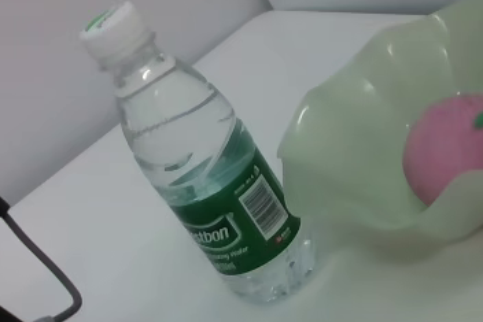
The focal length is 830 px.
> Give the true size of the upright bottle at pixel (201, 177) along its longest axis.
18.0 centimeters
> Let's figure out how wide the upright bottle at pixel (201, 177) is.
5.8 centimeters
